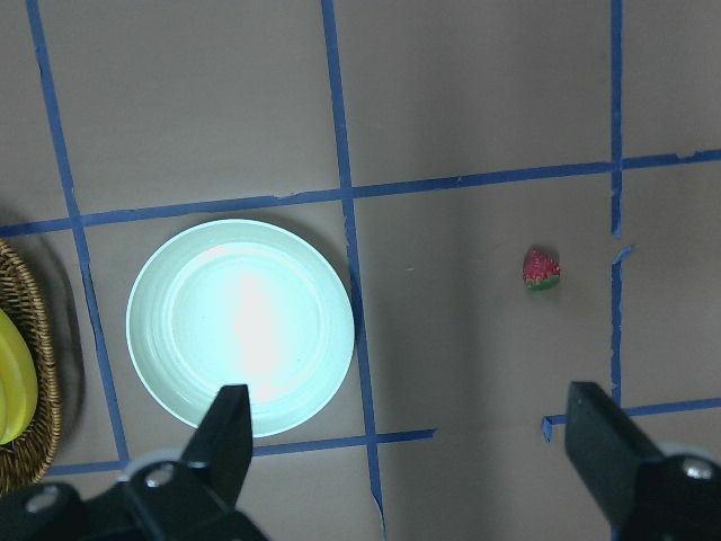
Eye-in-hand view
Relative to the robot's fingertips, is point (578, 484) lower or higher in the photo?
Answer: Point (578, 484) is lower in the photo.
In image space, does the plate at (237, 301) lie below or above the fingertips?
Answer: The plate at (237, 301) appears above the fingertips in the photo.
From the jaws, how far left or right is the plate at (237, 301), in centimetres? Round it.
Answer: To line the gripper up with the plate at (237, 301), it needs to move 14 centimetres to the left.
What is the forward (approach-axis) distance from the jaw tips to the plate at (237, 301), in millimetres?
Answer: Along where the gripper points, the separation between its tips and the plate at (237, 301) is 302 millimetres.
